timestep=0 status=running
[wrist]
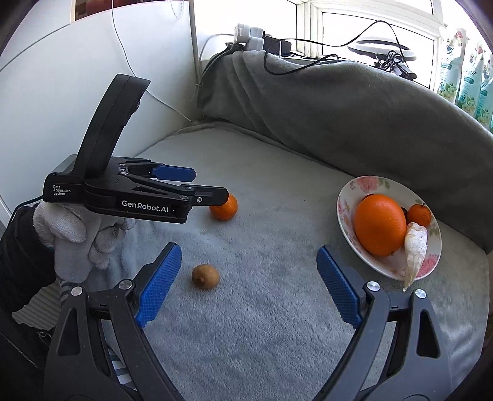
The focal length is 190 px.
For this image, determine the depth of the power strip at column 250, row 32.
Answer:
31 cm
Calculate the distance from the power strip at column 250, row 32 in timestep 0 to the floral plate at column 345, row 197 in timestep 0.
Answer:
39 cm
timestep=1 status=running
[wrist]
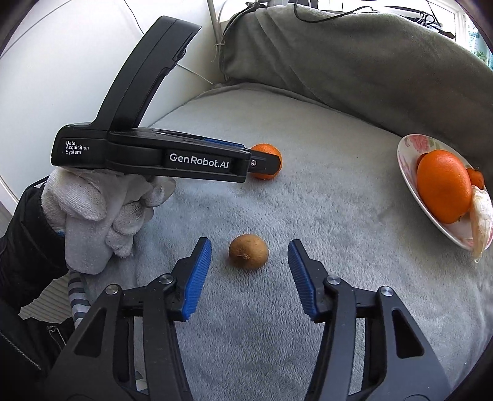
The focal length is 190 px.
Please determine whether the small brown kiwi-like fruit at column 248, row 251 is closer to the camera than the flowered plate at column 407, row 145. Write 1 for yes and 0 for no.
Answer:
1
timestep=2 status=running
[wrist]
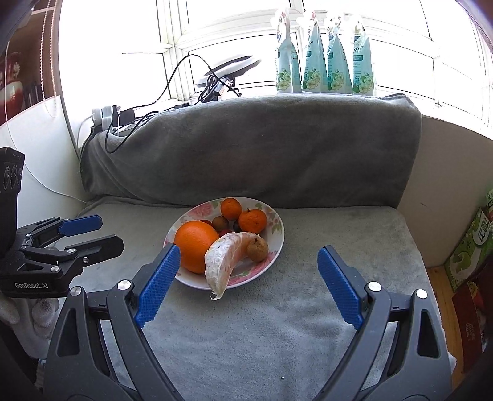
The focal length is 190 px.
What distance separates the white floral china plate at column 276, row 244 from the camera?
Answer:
24 cm
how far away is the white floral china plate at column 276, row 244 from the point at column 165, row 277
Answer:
17 cm
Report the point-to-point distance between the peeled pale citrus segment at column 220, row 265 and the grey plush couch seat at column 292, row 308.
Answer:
10 cm
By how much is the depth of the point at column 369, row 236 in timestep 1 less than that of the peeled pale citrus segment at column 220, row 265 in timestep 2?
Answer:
5 cm
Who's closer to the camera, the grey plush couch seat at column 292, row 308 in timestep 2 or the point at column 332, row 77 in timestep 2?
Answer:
the grey plush couch seat at column 292, row 308 in timestep 2
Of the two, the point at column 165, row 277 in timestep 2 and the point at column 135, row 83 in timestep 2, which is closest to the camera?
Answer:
the point at column 165, row 277 in timestep 2
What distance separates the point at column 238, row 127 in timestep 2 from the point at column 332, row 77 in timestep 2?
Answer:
28 cm
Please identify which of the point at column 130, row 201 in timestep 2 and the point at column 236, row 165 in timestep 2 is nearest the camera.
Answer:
the point at column 236, row 165 in timestep 2
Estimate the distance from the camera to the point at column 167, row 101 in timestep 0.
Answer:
42 cm
